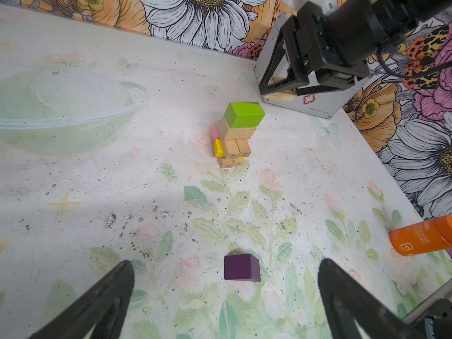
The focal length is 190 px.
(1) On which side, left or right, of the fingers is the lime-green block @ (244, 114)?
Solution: right
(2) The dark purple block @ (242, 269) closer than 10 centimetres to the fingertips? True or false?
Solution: false
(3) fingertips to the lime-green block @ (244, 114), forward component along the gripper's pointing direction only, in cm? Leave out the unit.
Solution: 24.9
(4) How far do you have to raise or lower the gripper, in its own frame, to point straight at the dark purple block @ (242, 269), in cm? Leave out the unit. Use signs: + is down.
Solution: 15.3
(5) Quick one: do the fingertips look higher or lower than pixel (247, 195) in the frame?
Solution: lower
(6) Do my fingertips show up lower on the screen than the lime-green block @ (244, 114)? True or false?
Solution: true
